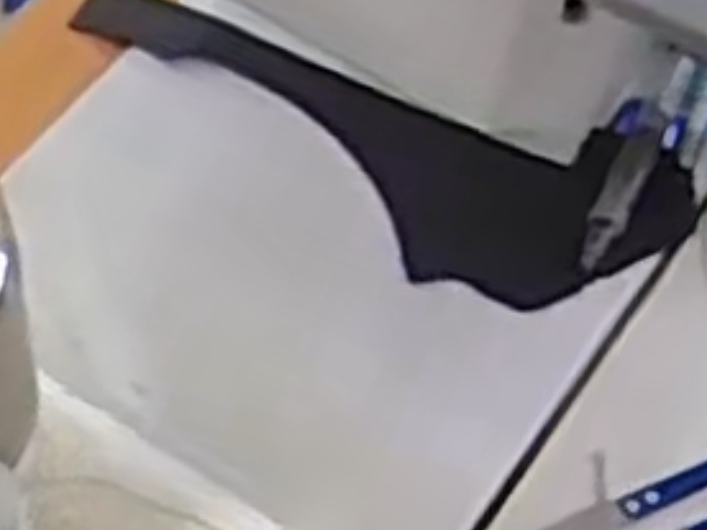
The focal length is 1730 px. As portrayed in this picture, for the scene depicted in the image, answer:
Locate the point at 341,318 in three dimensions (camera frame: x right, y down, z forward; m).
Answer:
(-0.003, 0.016, 0.511)

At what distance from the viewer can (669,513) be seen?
18.61 inches

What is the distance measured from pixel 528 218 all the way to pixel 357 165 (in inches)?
2.24

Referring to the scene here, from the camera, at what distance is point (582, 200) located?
1.760 ft

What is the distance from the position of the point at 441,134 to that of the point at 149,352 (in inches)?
5.08

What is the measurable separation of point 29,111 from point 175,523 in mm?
212

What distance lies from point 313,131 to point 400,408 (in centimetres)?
10.4

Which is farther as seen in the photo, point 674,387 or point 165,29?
point 165,29

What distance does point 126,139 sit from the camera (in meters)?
0.534

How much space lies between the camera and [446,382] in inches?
19.84

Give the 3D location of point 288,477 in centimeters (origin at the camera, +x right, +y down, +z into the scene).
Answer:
(-1.8, 5.9, 48.0)

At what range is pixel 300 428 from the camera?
488 mm

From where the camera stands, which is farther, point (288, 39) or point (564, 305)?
point (288, 39)

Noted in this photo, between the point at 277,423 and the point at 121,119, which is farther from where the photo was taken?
the point at 121,119

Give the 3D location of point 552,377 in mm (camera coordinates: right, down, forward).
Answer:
(57, 33, 503)

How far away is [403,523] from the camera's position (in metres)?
0.481

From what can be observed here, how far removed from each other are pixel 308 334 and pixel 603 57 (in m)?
0.138

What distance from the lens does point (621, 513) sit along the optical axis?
476 mm

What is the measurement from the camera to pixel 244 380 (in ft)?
1.611

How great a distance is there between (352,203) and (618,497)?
0.130 meters

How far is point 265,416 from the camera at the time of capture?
48.6 centimetres
